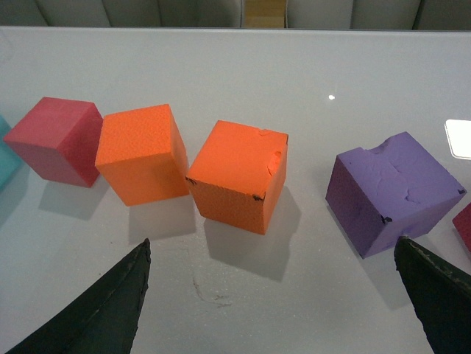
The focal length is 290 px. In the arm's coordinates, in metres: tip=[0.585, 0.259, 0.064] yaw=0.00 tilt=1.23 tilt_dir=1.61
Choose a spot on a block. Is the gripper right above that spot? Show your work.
Block: at (390, 191)
Going straight down, the gripper lands at: (269, 338)
Error right in the picture ≈ 0.085 m
Error up in the picture ≈ 0.070 m
Picture right, in the arm's axes = (cos(yaw), sin(yaw)) = (cos(0.00), sin(0.00)) = (1.000, 0.000)
Picture up, in the arm's axes = (-sin(yaw), cos(yaw)) = (0.000, 1.000)
Move = error right × picture right + error up × picture up = 0.085 × (1.000, 0.000) + 0.070 × (0.000, 1.000) = (0.085, 0.070) m
New position = tip + move = (0.585, 0.259) + (0.085, 0.070) = (0.670, 0.329) m
Length of the move = √(0.085² + 0.070²) = 0.110 m
Lined up (within 0.02 m)? 0.110 ≥ 0.02, so no
